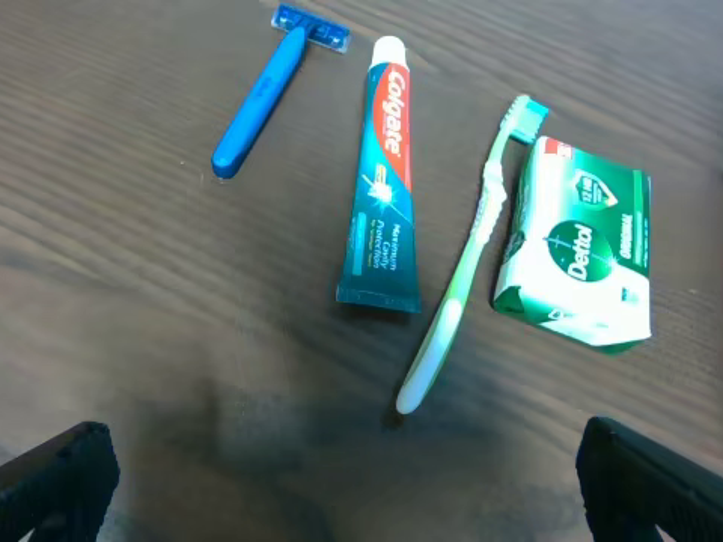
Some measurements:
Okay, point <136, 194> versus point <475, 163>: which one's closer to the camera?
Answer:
point <136, 194>
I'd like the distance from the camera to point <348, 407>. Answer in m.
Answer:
0.179 m
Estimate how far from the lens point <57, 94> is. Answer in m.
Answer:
0.214 m
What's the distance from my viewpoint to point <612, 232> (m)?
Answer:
0.204 m
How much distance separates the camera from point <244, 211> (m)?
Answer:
0.207 m
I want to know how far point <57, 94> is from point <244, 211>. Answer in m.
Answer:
0.105 m
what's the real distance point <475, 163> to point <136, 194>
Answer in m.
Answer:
0.160 m
